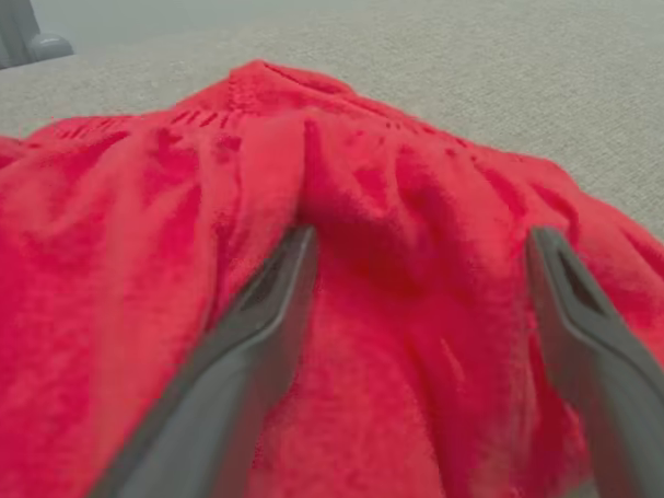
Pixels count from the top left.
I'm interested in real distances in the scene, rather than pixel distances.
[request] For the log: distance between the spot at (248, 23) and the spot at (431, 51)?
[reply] 11.6 centimetres.
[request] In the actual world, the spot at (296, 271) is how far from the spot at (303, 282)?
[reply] 0.4 centimetres.
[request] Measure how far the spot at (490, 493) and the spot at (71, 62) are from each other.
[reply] 28.4 centimetres.
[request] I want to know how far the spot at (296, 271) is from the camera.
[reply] 9.5 centimetres.
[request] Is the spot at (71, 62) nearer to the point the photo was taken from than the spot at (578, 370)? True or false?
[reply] False.
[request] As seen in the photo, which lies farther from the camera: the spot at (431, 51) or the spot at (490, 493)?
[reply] The spot at (431, 51).
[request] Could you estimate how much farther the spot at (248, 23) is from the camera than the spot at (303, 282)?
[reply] 23.3 centimetres.
